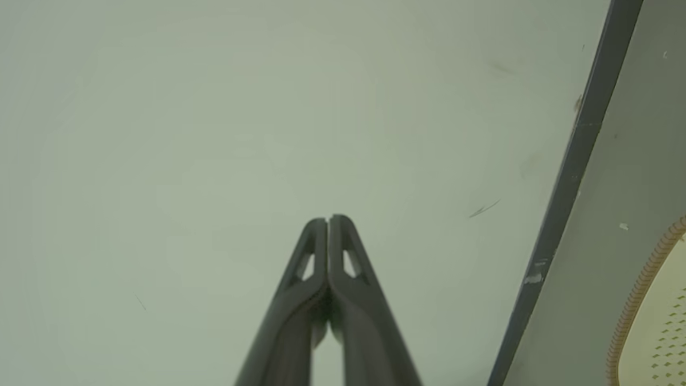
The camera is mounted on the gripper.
<question>Which one is deeper in the image, the surface at [11, 42] or the surface at [536, 79]?</question>
<answer>the surface at [536, 79]</answer>
<question>Camera-to-surface at [111, 9] range (cm)? Roughly is fine.</question>
<answer>41 cm</answer>
<question>what depth is the surface at [503, 139] at
(Unit: cm) Roughly is fine.</question>
<answer>59 cm</answer>
<question>Depth comparison between the surface at [293, 5] and the surface at [269, 185]: which is farther?</question>
<answer>the surface at [269, 185]</answer>
<question>the depth at the surface at [253, 169] (cm)? Roughly is fine.</question>
<answer>51 cm</answer>
<question>Length of the straight line joining the surface at [269, 185] and the surface at [503, 139] (cm)? Roughly is fine.</question>
<answer>34 cm</answer>
